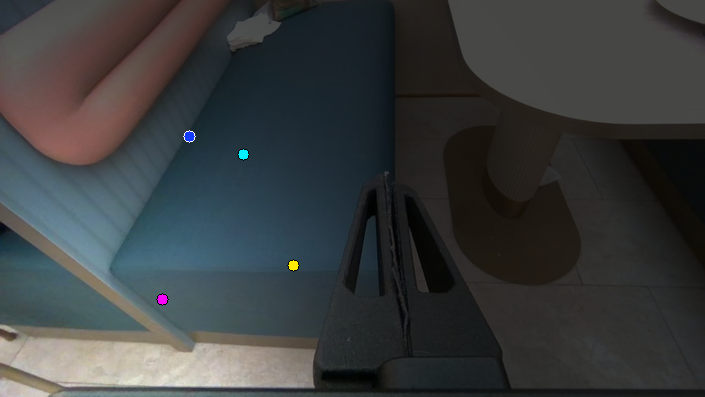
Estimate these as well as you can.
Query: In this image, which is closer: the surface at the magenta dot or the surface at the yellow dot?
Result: surface at the yellow dot
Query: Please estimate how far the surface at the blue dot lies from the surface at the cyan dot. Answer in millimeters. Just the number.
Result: 160
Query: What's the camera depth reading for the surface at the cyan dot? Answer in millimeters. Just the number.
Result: 766
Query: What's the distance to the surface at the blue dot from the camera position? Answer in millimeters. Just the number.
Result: 826
